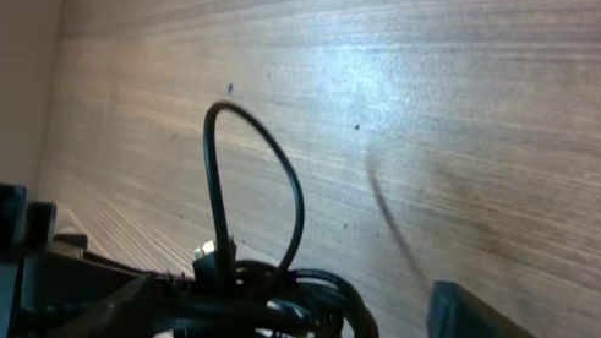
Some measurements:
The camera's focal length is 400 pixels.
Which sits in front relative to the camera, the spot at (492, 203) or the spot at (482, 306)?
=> the spot at (482, 306)
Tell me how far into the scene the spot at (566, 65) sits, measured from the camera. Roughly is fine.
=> 22 centimeters
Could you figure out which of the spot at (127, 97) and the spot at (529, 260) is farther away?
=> the spot at (127, 97)
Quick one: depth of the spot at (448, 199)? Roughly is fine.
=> 25 centimeters
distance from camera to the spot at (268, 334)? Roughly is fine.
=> 18 centimeters
